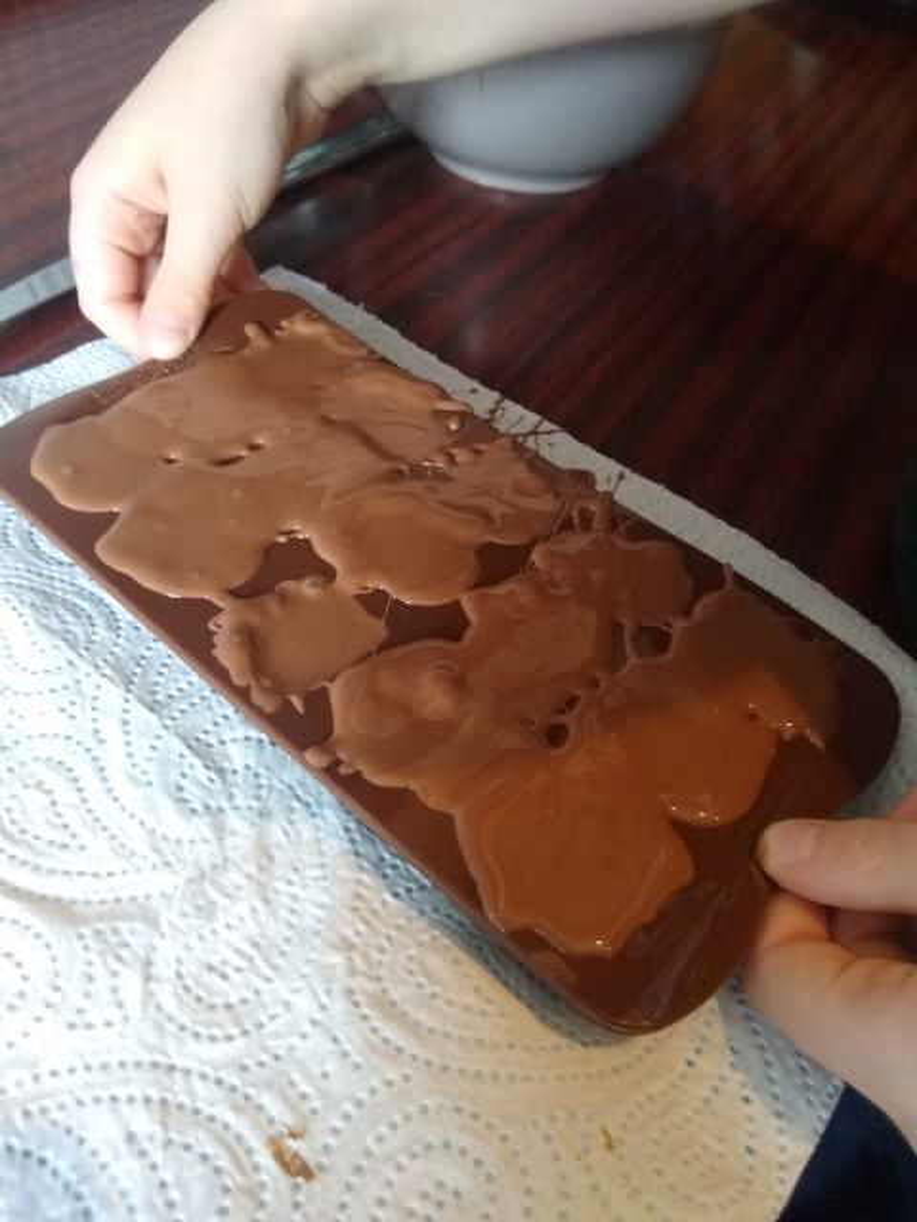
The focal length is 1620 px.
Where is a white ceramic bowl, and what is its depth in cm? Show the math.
Location: (560, 107)
Edges: (423, 138), (705, 73)
Size in the image = sqrt((705 - 423)^2 + (138 - 73)^2) = 289 px
Actual size: about 11.5 cm
Distance from the camera = focal length * actual size / size in the image = 1620 * 11.5 / 289 = 64.5 cm
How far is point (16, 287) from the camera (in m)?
0.588
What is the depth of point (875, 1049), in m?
0.396
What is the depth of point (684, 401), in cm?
60.0
